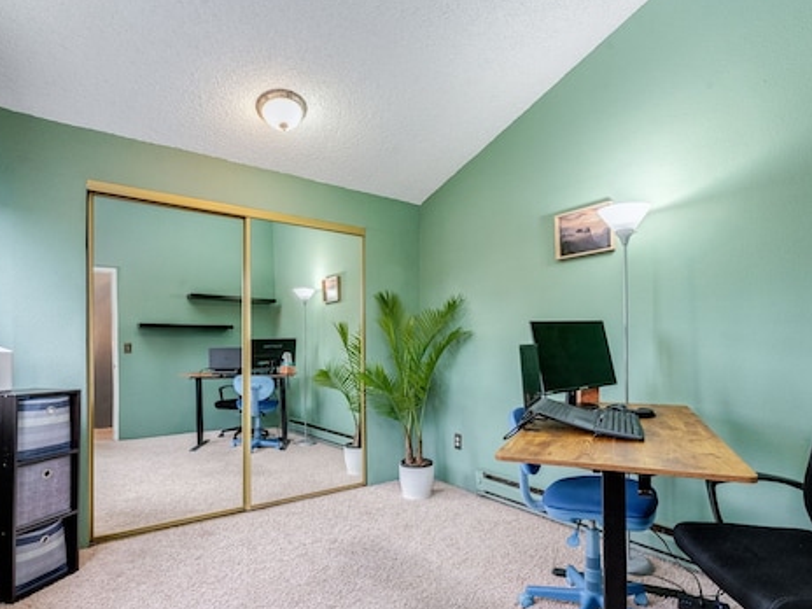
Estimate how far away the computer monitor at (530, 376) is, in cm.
203.7
